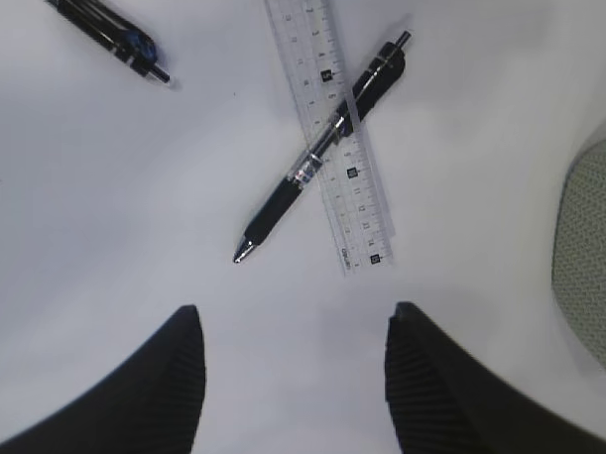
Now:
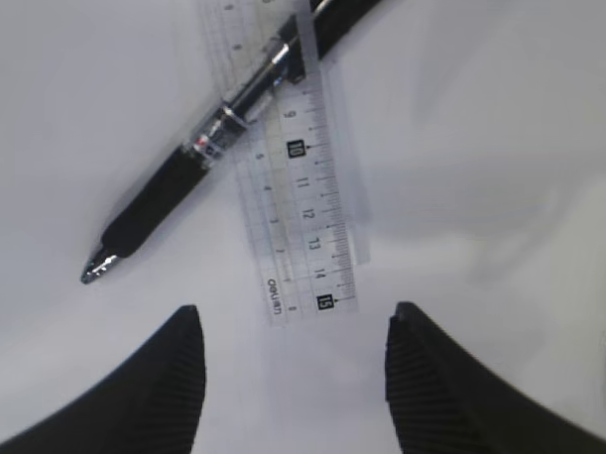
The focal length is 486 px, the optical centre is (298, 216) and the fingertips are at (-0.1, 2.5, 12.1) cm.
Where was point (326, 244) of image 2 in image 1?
[373, 225]
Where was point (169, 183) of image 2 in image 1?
[282, 198]
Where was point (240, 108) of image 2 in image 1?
[319, 153]
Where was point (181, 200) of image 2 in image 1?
[288, 207]
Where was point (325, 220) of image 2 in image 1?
[371, 211]
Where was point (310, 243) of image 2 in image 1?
[364, 225]
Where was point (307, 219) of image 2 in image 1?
[361, 211]
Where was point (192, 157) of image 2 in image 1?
[294, 183]
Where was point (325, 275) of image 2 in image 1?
[374, 243]
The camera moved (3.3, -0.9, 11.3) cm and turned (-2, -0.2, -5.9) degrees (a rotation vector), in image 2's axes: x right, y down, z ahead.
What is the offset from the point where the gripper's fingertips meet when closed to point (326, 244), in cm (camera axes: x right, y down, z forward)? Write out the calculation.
Same point in image 1: (373, 225)
Lens distortion: small
With the camera's turn undone = (373, 225) rotated by (2, 0.2, 5.9) degrees = (374, 216)
Parallax in x = 374 - 326 = 48 px
Pixels from centre = 374 - 298 = 76 px
Depth = (focal length * move right - pixels from centre * move ahead) / parallax = (486 * 3.3 - 76 * 11.3) / 48 = (1603.8 - 858.8) / 48 = 745 / 48 = 15.5 cm
Right of the camera = (x - centre x) * depth / focal length = (326 - 298) * 15.5 / 486 = 0.9 cm
Down from the camera = (y - centre y) * depth / focal length = (244 - 216) * 15.5 / 486 = 0.9 cm
From the fingertips = (right, down, depth) - fingertips = (0.9, 0.9, 15.5) - (-0.1, 2.5, 12.1) = (1.0, -1.6, 3.4) cm
Would the fingertips close on that exact spot? no
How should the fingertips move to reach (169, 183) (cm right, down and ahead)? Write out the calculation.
Same point in image 1: (282, 198)
Lens distortion: small
With the camera's turn undone = (282, 198) rotated by (2, 0.2, 5.9) degrees = (286, 180)
Parallax in x = 286 - 169 = 117 px
Pixels from centre = 286 - 298 = -12 px
Depth = (focal length * move right - pixels from centre * move ahead) / parallax = (486 * 3.3 - (-12) * 11.3) / 117 = (1603.8 - (-135.6)) / 117 = 1739.4 / 117 = 14.9 cm
Right of the camera = (x - centre x) * depth / focal length = (169 - 298) * 14.9 / 486 = -4.0 cm
Down from the camera = (y - centre y) * depth / focal length = (183 - 216) * 14.9 / 486 = -1.0 cm
From the fingertips = (right, down, depth) - fingertips = (-4.0, -1.0, 14.9) - (-0.1, 2.5, 12.1) = (-3.9, -3.5, 2.8) cm
Would the fingertips close on that exact spot? no
